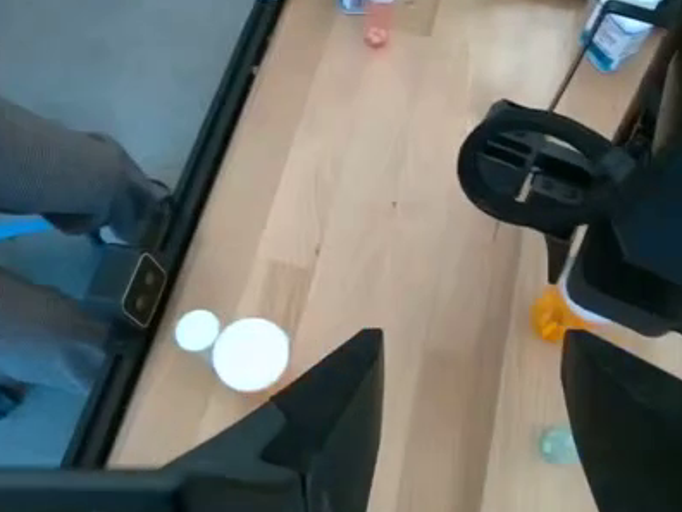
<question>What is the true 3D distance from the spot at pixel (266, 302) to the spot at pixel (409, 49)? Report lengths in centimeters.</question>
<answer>28.1 cm</answer>
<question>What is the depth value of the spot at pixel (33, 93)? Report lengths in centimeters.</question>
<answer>148.5 cm</answer>
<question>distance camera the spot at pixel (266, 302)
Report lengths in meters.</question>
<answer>0.435 m</answer>
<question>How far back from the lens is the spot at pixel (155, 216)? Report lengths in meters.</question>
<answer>0.438 m</answer>
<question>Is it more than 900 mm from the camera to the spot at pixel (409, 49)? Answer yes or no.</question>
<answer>no</answer>
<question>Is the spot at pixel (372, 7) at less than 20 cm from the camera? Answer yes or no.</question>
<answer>no</answer>
